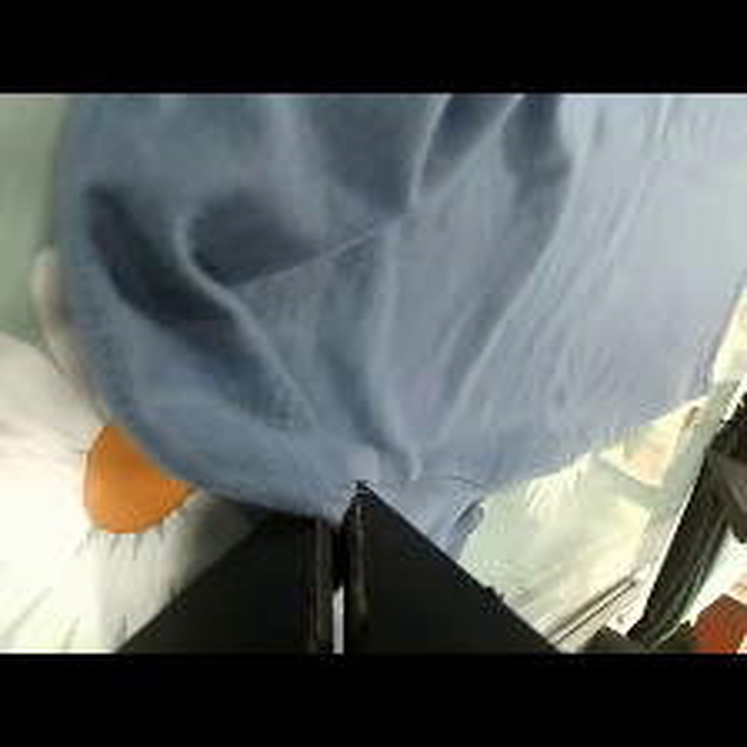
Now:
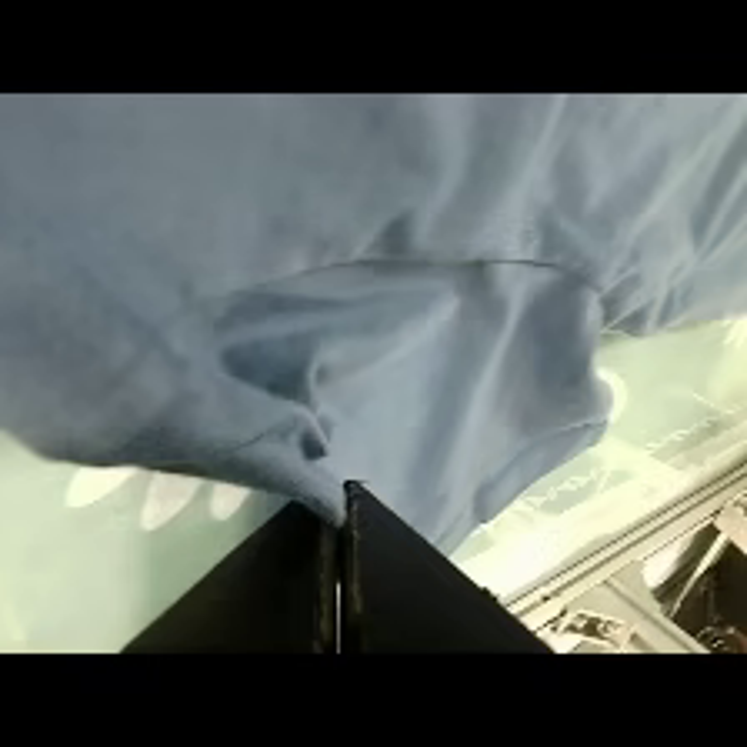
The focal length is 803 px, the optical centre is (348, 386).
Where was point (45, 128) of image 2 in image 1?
out of view
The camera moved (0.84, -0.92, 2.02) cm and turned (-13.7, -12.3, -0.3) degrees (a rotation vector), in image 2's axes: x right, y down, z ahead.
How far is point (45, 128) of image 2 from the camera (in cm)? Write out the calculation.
Match in image 1: out of view, so can't triangulate
Estimated depth: about 11.9 cm
